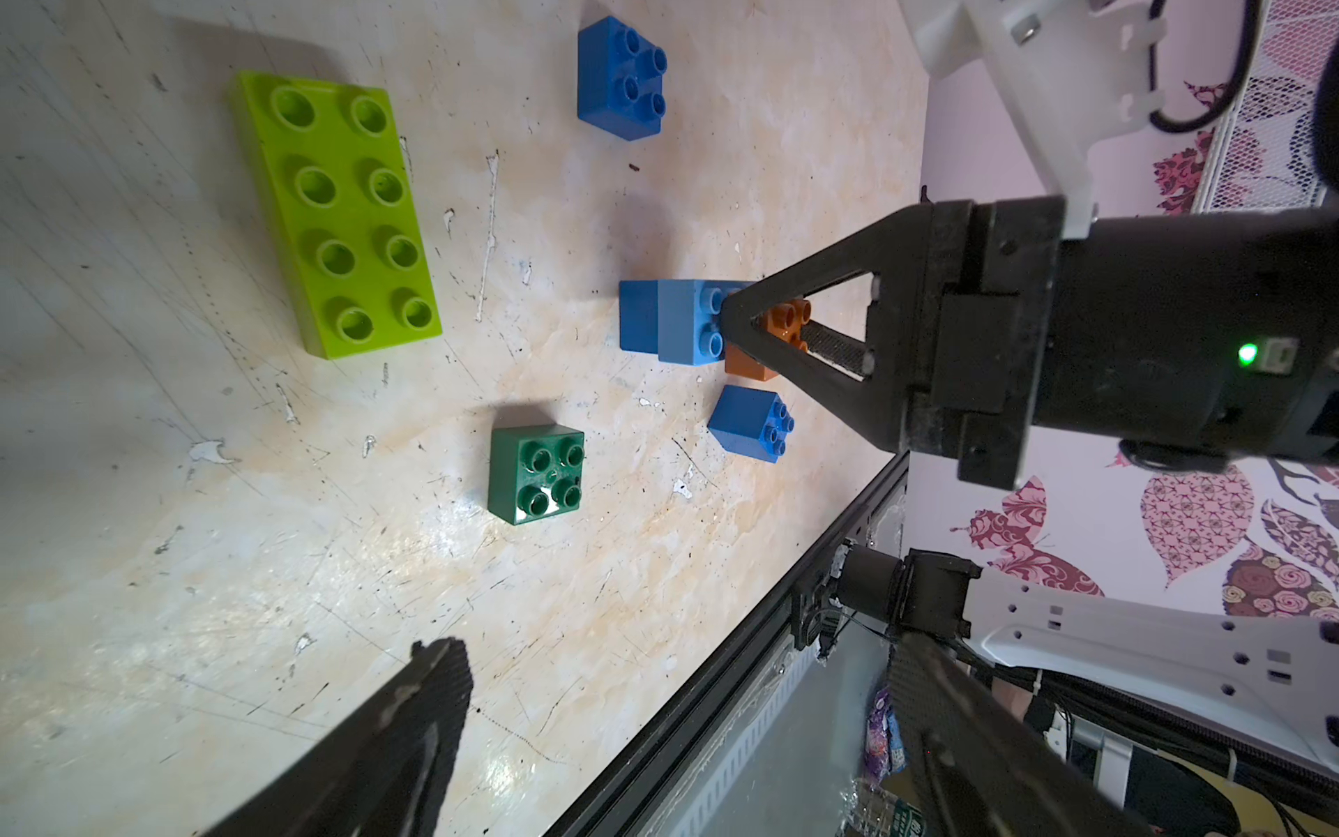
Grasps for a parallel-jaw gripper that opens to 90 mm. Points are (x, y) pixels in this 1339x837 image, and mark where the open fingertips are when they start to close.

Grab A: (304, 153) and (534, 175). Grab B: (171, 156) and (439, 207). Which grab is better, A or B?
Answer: B

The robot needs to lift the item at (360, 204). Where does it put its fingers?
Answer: [[212, 234], [434, 223]]

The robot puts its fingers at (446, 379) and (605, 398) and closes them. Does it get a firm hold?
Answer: No

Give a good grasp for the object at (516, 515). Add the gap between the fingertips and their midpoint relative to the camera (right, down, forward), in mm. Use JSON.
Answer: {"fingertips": [[437, 481], [598, 464]], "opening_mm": 75, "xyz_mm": [-60, 27, 193]}

